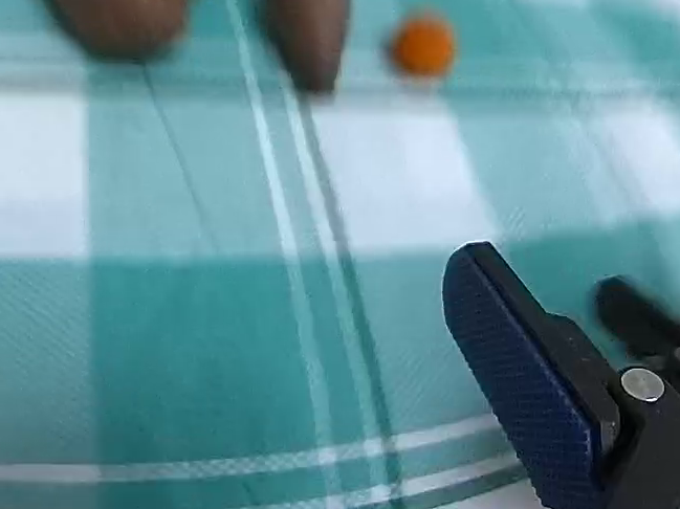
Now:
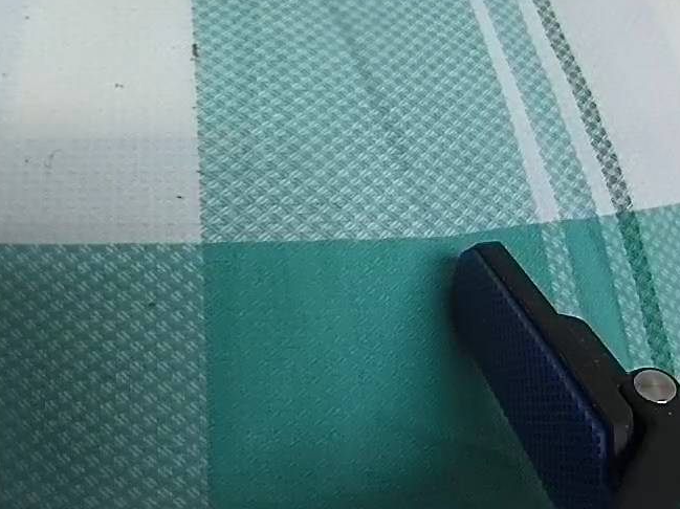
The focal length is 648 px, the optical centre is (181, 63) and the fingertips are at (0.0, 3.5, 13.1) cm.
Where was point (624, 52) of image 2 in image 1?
[364, 157]
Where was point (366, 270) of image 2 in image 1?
[179, 278]
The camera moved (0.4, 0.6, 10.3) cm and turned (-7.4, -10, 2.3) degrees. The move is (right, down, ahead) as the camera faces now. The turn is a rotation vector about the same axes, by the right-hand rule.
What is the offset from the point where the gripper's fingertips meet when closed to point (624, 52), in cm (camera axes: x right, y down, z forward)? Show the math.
Same point in image 1: (364, 157)
Lens distortion: too large to triangulate
Depth ≈ 14.3 cm
Right of the camera ≈ 11.8 cm
Down from the camera ≈ -0.3 cm
From the fingertips = (right, down, depth) - fingertips = (11.8, -0.3, 14.3) - (0.0, 3.5, 13.1) = (11.8, -3.8, 1.2) cm
Between the fingers? no
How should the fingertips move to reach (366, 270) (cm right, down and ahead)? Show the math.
Same point in image 1: (179, 278)
Lens distortion: large, but it has little effect on this depth
Without the rotation = (179, 278) rotated by (7.4, 10, -2.3) degrees = (298, 189)
Parallax in y = 189 - 270 = -81 px
Pixels from centre = 189 - 63 = 126 px
Depth = (focal length × move down - pixels from centre × move ahead) / parallax = (648 × 0.6 - 126 × 10.3) / (-81) = (388.8 - 1297.8) / (-81) = -909 / (-81) = 11.2 cm
Right of the camera ≈ 3.4 cm
Down from the camera ≈ 3.8 cm
From the fingertips = (right, down, depth) - fingertips = (3.4, 3.8, 11.2) - (0.0, 3.5, 13.1) = (3.4, 0.3, -1.9) cm
Between the fingers? maybe
